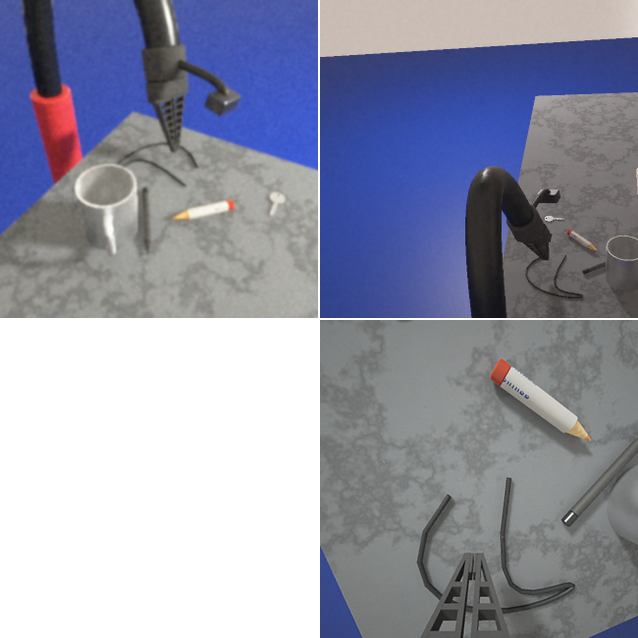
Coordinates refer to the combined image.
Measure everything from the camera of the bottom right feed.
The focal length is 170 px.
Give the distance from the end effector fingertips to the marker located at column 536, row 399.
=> 0.128 m, roughly.
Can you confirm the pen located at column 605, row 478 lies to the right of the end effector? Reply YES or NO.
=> YES
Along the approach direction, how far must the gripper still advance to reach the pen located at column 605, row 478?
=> I'd say 0.057 m.
